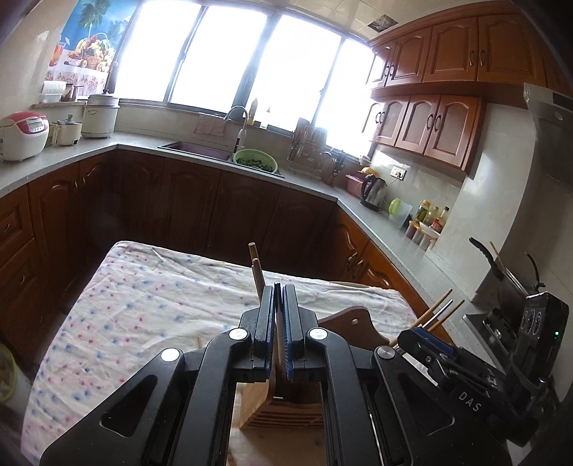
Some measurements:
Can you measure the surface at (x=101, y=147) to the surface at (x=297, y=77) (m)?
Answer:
around 1.652 m
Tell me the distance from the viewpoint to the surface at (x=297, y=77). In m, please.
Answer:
around 1.600 m
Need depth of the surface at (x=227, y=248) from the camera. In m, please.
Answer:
around 1.436 m
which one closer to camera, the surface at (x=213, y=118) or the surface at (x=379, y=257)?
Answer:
the surface at (x=379, y=257)
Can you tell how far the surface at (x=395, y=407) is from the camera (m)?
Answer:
around 0.040 m
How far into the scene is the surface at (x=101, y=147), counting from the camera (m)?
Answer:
around 0.871 m
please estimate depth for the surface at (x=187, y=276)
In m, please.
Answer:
around 0.409 m
